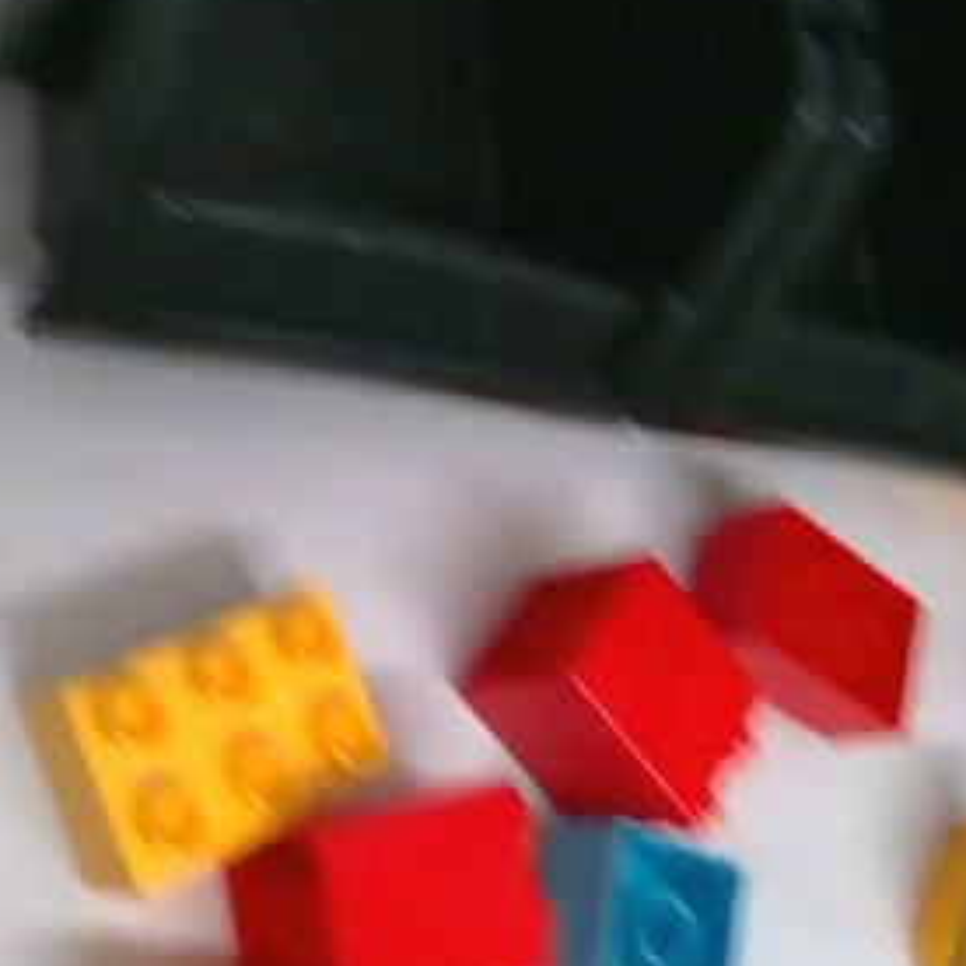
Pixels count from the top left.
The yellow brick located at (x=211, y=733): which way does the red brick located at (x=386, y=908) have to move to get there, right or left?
left

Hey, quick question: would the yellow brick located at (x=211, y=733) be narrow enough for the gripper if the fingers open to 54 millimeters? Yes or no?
yes

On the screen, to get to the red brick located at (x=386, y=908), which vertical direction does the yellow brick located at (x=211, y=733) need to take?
down

